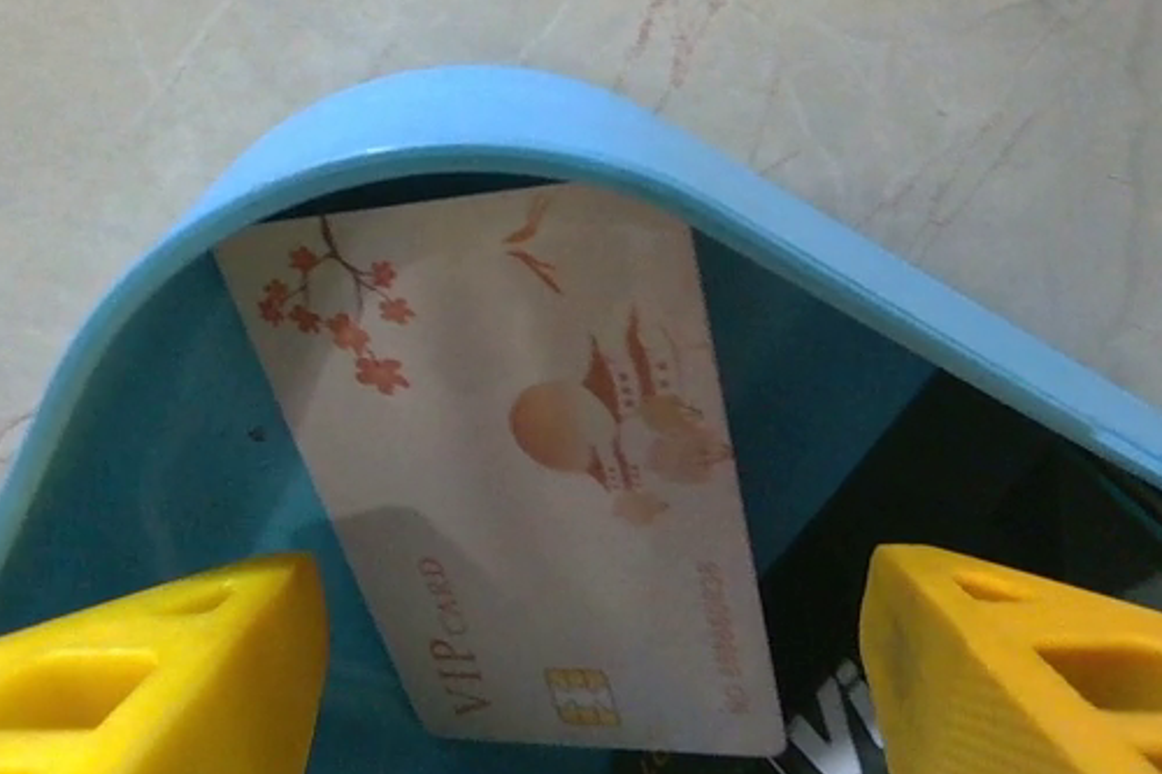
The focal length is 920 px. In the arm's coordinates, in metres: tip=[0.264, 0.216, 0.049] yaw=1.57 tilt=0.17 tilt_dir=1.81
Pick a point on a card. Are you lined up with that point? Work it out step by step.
Card: at (489, 361)
Going straight down, the gripper lands at: (571, 505)
Gap right in the image ≈ -0.008 m
Gap up in the image ≈ 0.018 m
Image right, in the arm's axes = (cos(yaw), sin(yaw)) = (cos(1.57), sin(1.57)) = (0.001, 1.000)
Image up, in the arm's axes = (-sin(yaw), cos(yaw)) = (-1.000, 0.001)
Move = gap right * image right + gap up * image up = -0.008 * (0.001, 1.000) + 0.018 * (-1.000, 0.001) = (-0.018, -0.008) m
Goal = tip + move = (0.264, 0.216) + (-0.018, -0.008) = (0.246, 0.208) m
Length of the move = sqrt((-0.018)^2 + (-0.008)^2) = 0.01970 m
Lined up (within 0.02 m)? 0.01970 < 0.02, so yes
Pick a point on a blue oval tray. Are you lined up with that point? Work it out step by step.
Blue oval tray: at (159, 470)
Going straight down, the gripper lands at: (571, 505)
Gap right in the image ≈ -0.049 m
Gap up in the image ≈ 0.002 m
Image right, in the arm's axes = (cos(yaw), sin(yaw)) = (cos(1.57), sin(1.57)) = (0.001, 1.000)
Image up, in the arm's axes = (-sin(yaw), cos(yaw)) = (-1.000, 0.001)
Move = gap right * image right + gap up * image up = -0.049 * (0.001, 1.000) + 0.002 * (-1.000, 0.001) = (-0.002, -0.049) m
Goal = tip + move = (0.264, 0.216) + (-0.002, -0.049) = (0.262, 0.167) m
Length of the move = sqrt((-0.002)^2 + (-0.049)^2) = 0.049 m
Lined up (within 0.02 m)? 0.049 >= 0.02, so no
